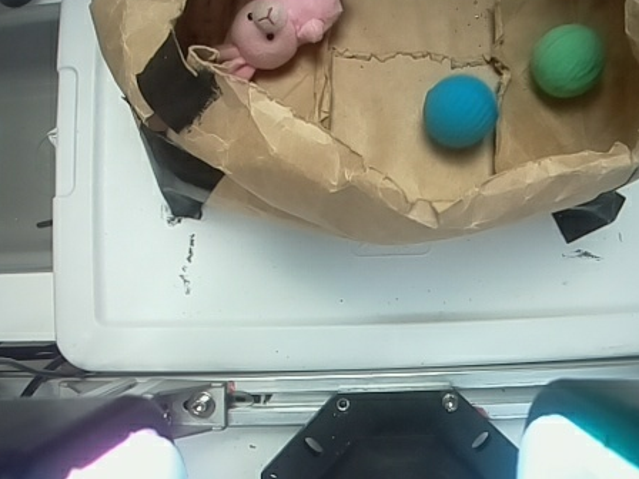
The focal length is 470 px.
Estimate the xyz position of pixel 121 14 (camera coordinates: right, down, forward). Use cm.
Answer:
(-7.8, -8.9, 18.6)

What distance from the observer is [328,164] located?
0.16 meters

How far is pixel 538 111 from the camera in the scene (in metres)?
0.28

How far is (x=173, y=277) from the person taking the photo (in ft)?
0.94

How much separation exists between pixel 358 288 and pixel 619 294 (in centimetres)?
15.9

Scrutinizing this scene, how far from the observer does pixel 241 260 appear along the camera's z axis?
28.6 centimetres

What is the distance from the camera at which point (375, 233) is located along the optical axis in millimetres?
178

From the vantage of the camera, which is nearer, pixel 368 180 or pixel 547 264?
pixel 368 180

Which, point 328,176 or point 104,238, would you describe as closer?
point 328,176

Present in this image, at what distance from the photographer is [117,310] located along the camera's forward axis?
0.939ft

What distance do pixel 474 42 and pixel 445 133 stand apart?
0.07 meters

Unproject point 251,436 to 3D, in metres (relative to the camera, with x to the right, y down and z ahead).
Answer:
(-0.041, 0.118, 0.276)

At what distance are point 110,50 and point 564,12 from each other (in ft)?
0.87

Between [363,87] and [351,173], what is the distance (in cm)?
15.0

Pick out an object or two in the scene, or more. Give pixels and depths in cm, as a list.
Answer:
- green ball [568, 60]: 25.6 cm
- brown paper basket [372, 188]: 15.8 cm
- teal-blue ball [459, 110]: 26.5 cm
- pink bunny [284, 10]: 26.6 cm

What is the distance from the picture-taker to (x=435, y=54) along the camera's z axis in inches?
11.54

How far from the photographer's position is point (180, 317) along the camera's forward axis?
284mm
